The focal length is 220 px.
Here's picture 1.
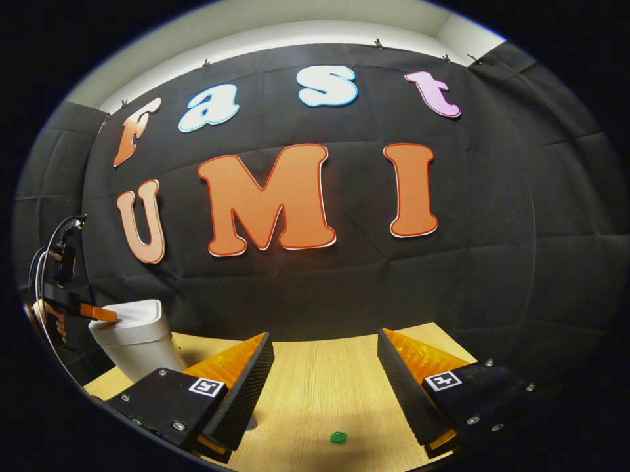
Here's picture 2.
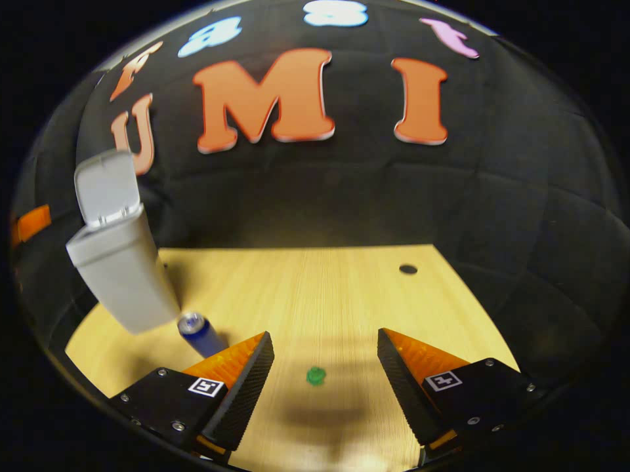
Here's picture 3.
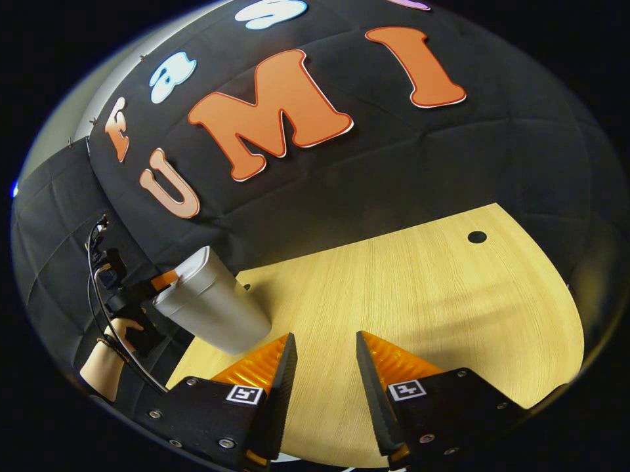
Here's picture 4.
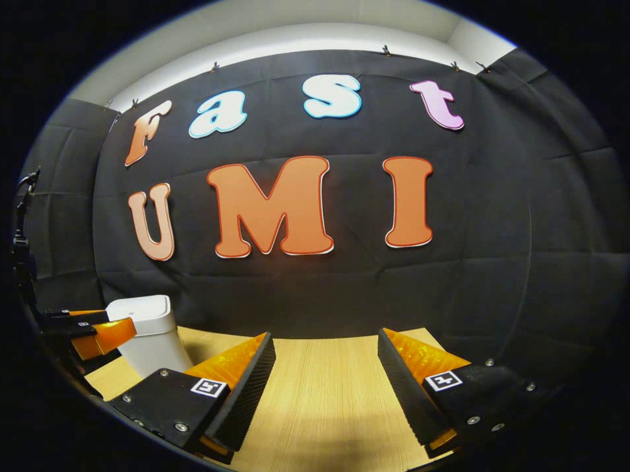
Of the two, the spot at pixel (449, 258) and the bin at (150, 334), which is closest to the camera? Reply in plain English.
Closer: the bin at (150, 334)

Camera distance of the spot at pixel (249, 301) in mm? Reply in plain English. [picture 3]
It's roughly 546 millimetres from the lens.

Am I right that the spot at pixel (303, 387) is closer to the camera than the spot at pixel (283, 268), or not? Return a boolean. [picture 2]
True

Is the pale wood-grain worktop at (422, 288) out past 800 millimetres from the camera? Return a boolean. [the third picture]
False

